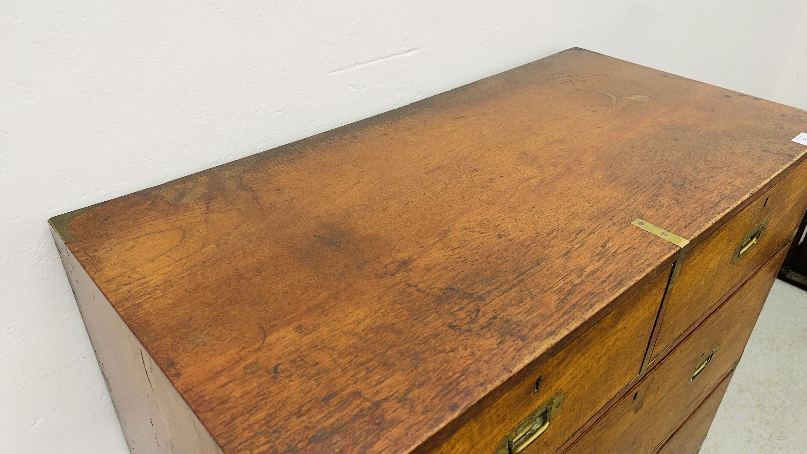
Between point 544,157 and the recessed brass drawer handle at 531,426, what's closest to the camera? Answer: the recessed brass drawer handle at 531,426
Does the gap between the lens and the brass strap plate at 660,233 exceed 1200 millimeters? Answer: no
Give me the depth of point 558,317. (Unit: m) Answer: 0.644 meters
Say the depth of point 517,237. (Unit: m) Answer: 0.739 meters
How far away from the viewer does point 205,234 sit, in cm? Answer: 75.2 centimeters
